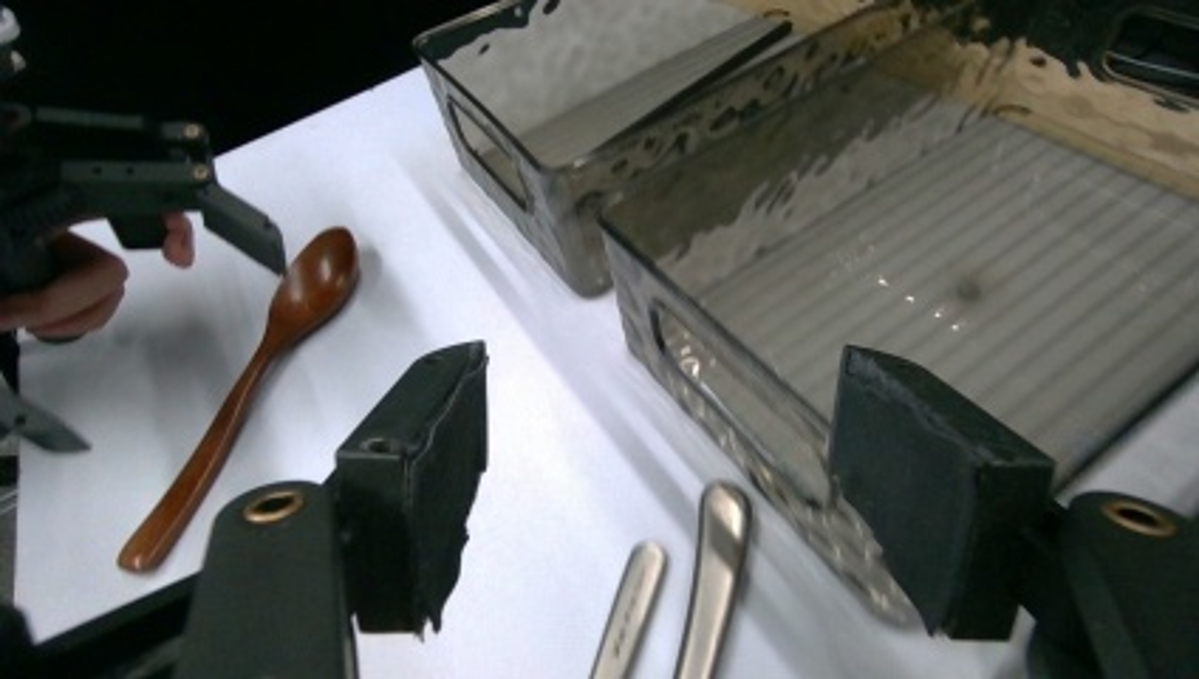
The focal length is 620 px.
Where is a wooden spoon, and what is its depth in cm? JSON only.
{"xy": [238, 394], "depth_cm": 28.4}
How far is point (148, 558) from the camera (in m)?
0.241
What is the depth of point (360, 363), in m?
0.296
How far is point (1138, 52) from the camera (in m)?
0.270
